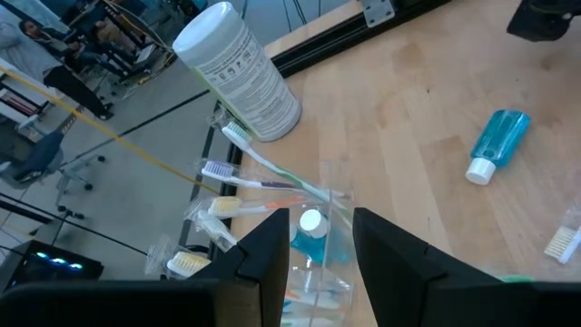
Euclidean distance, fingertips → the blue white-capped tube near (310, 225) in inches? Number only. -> 6.7
